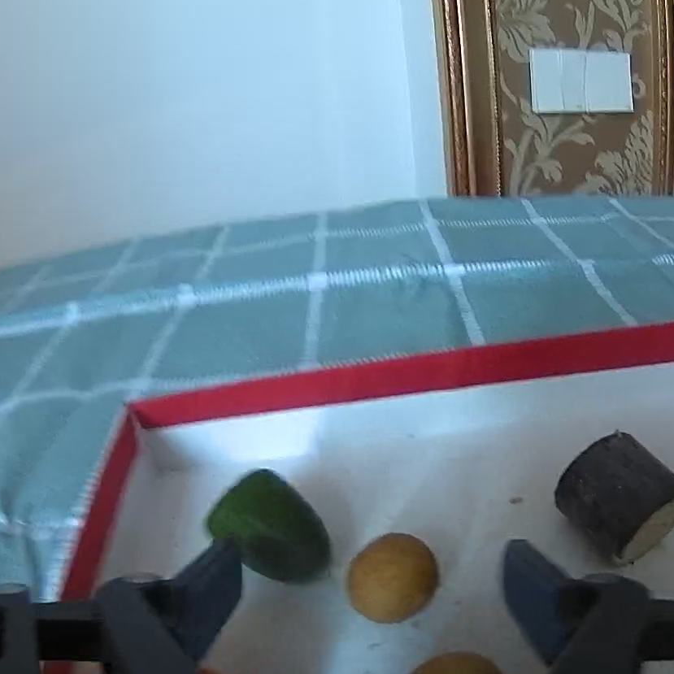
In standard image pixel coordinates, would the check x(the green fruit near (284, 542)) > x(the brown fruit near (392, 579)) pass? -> no
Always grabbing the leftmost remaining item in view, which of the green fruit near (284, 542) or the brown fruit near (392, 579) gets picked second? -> the brown fruit
